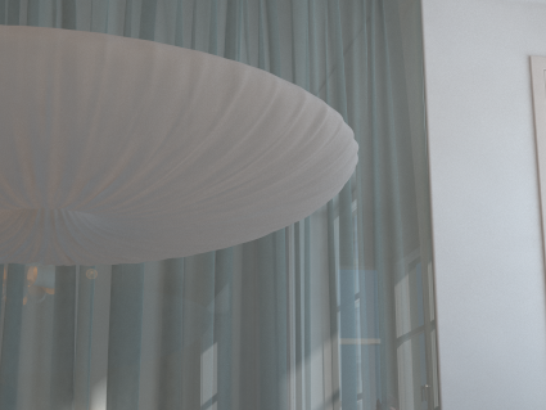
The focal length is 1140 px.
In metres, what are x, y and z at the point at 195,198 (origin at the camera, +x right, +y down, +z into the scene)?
(-0.17, -0.01, 2.53)

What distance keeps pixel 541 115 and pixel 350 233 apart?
950 millimetres

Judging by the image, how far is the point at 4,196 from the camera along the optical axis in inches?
96.6

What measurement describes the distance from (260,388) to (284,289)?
357 millimetres

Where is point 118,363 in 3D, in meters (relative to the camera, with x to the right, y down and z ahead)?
(-0.50, 0.52, 3.86)

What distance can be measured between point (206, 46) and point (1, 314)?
3.91 ft

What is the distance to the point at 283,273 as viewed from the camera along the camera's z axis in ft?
13.3

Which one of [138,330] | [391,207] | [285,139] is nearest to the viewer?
[285,139]

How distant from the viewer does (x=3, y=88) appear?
2.13 meters

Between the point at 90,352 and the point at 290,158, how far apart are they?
1612 millimetres

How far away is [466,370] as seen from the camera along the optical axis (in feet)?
13.4

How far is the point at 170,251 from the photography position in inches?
117

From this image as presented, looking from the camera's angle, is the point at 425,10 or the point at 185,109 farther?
the point at 425,10

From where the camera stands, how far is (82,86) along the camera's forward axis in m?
2.14

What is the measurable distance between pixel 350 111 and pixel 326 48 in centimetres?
26

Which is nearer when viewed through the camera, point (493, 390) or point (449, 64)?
point (493, 390)

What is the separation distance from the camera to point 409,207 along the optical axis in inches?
166

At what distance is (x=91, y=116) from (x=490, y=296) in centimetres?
235

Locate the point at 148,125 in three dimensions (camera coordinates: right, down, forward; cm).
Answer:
(-24, -15, 224)

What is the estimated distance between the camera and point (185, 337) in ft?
12.9

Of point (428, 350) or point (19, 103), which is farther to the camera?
point (428, 350)

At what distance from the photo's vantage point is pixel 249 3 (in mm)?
4296

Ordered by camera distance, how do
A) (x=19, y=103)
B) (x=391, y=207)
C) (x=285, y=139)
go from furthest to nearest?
(x=391, y=207), (x=285, y=139), (x=19, y=103)
